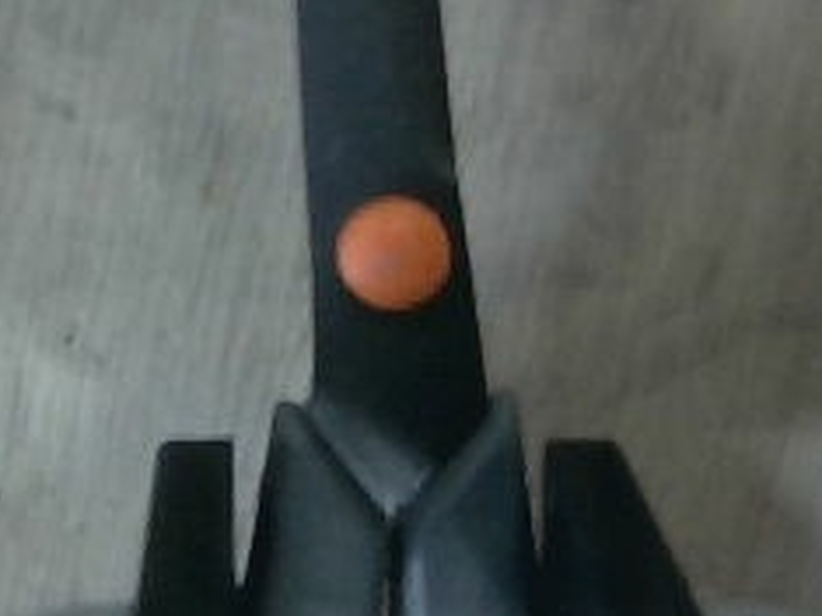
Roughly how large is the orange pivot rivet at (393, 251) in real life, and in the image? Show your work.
Real size ≈ 1.0 cm
Edges: (393, 194), (393, 309)
Apparent size = 309 − 194 = 115 px
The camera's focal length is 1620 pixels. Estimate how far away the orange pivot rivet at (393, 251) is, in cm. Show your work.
Distance from the camera = focal length × real size / apparent size = 1620 × 1.0 / 115 = 14.1 cm
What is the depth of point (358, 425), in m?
0.142
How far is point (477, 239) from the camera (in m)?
0.169
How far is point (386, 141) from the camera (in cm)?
14.1
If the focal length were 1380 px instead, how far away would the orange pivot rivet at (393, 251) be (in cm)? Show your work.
Distance from the camera = focal length × real size / apparent size = 1380 × 1.0 / 115 = 12.0 cm
